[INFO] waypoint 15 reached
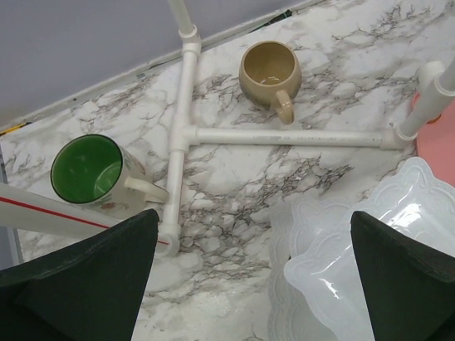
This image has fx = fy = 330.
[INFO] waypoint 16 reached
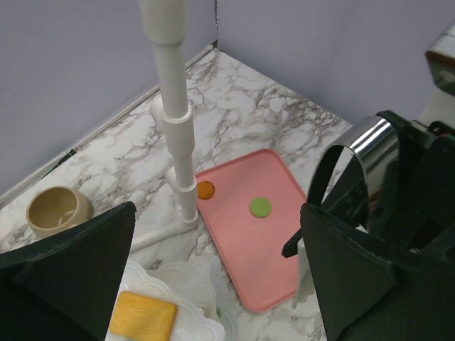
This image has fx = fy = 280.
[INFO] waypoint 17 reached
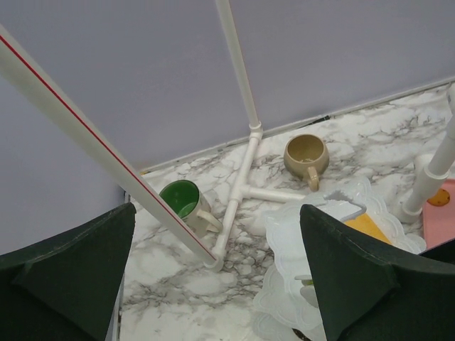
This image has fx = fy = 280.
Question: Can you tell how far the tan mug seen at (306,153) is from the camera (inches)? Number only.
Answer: 26.2

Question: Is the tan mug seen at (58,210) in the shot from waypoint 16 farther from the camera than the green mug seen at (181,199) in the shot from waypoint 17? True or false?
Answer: false

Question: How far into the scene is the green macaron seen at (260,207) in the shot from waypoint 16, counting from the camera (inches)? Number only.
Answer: 23.3

